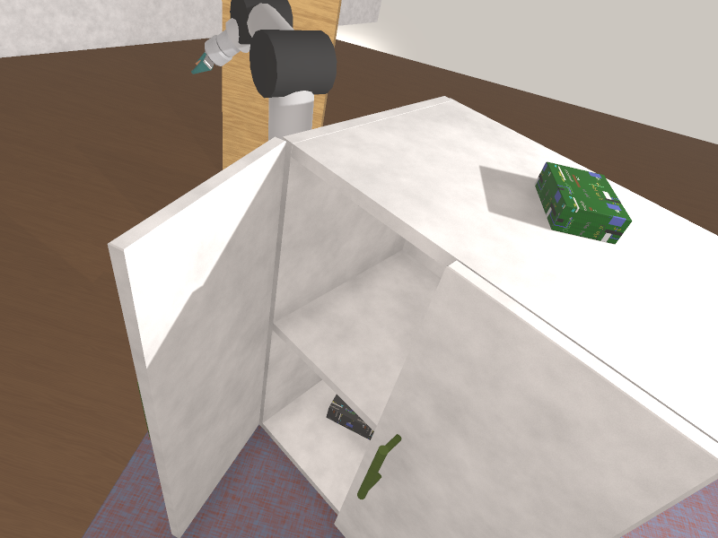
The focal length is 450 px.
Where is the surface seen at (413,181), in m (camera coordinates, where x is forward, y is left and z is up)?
(0.449, -0.054, 0.087)

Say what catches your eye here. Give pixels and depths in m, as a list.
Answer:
- box [581, 203]: 0.420 m

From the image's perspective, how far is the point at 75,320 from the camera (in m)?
1.636

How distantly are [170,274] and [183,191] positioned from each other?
6.988ft

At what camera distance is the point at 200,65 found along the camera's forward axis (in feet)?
3.344

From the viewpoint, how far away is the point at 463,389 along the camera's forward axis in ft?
1.320

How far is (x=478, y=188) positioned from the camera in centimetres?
46.5

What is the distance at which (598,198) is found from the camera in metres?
0.435

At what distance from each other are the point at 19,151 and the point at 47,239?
0.745m

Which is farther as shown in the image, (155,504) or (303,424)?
(303,424)

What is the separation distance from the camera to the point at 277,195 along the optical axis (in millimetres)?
495

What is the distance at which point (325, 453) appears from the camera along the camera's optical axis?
31.67 inches

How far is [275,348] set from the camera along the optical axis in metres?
0.691

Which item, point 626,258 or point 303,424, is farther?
point 303,424

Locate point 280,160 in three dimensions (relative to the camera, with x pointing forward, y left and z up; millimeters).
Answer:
(465, 80, 112)

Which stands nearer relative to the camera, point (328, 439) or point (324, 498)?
point (324, 498)

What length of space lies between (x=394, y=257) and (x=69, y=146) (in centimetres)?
236.0

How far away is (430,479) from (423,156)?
0.351 metres
